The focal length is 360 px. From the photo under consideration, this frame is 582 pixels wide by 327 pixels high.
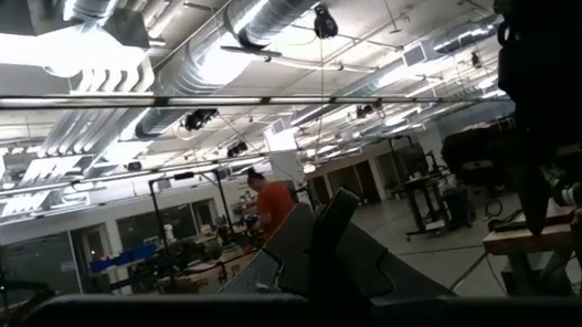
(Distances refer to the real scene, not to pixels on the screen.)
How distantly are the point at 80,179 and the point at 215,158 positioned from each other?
1.793 m

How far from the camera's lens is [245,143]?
5083mm

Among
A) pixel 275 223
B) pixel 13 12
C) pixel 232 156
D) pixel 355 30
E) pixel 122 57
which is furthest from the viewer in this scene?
pixel 232 156

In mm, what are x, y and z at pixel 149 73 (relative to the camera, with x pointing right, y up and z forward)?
(-1225, 780, 3075)

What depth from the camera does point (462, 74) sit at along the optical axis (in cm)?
486.9

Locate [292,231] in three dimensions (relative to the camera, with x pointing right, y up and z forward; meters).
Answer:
(0.000, -0.016, 0.083)

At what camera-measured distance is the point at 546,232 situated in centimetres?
136.8

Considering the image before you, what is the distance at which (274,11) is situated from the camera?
2.782 metres

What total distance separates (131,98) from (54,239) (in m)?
2.683

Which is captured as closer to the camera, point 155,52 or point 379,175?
point 155,52

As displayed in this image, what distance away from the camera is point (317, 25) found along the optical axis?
11.806 ft

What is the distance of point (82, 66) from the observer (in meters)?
2.578

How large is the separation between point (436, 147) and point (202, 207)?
3420 millimetres

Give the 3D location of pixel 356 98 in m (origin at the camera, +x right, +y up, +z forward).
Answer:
(0.913, 0.907, 5.032)

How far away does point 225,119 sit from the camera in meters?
4.964

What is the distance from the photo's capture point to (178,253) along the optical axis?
3.547 metres

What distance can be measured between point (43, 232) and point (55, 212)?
27.6cm

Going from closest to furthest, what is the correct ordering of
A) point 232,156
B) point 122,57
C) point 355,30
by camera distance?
point 122,57, point 355,30, point 232,156

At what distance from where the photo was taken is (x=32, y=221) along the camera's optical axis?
449.9cm

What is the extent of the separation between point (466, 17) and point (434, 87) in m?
0.969

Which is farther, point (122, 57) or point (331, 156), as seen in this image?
point (331, 156)

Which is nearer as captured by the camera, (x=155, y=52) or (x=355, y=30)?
(x=155, y=52)

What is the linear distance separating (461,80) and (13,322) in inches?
217.08
